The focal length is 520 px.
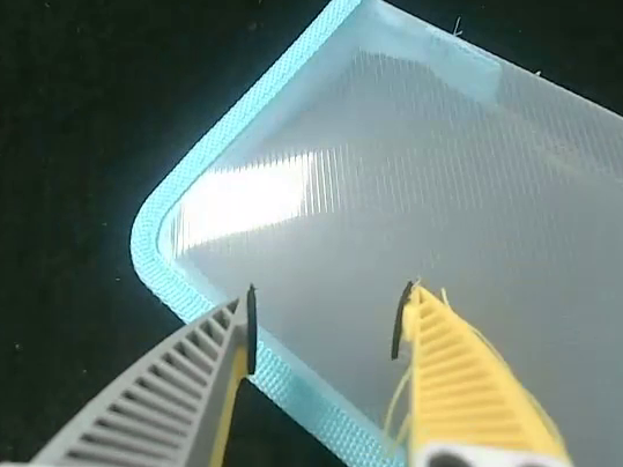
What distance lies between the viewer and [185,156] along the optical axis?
0.20 metres

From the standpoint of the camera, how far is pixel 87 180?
7.53 inches

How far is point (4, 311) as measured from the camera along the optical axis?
174 mm

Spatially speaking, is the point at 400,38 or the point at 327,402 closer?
the point at 327,402

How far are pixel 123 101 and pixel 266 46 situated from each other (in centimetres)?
6.1

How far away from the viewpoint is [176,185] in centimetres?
19.3

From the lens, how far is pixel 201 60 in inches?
8.36

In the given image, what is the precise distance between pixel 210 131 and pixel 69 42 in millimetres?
76

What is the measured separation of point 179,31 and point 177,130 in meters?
0.05

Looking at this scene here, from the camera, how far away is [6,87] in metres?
0.21

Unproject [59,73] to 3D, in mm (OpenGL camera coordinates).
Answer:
(-102, 65, -212)

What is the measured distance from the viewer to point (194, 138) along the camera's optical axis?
19.9 cm

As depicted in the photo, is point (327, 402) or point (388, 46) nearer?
point (327, 402)

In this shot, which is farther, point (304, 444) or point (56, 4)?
point (56, 4)

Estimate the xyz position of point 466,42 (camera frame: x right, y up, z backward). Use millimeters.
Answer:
(62, 76, -211)

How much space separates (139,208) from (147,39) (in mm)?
76

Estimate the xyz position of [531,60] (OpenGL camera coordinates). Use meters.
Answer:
(0.086, 0.068, -0.207)

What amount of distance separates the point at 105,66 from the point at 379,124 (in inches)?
4.41

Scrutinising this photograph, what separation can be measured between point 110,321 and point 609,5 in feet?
0.75

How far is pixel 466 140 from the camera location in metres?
0.18

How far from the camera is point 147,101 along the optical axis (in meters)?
0.20
